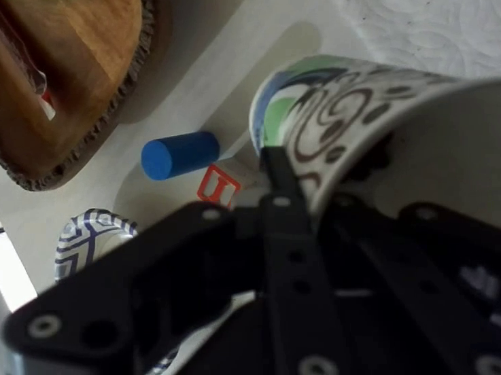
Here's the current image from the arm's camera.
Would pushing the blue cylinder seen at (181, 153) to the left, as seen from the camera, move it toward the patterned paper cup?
No

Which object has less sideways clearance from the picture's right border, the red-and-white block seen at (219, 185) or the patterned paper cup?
The patterned paper cup

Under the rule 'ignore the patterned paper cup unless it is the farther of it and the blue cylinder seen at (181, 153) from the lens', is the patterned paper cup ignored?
Yes

